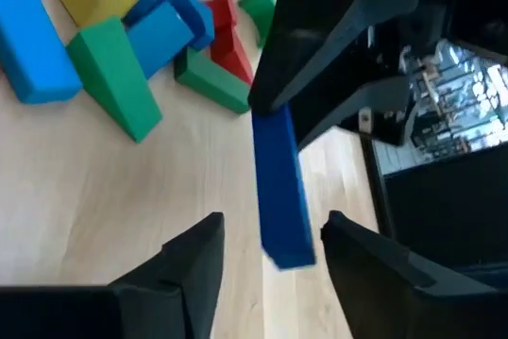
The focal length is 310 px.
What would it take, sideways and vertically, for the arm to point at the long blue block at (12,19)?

112 mm left and 71 mm up

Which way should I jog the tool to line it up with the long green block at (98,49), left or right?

left

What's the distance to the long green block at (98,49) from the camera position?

approx. 153 mm

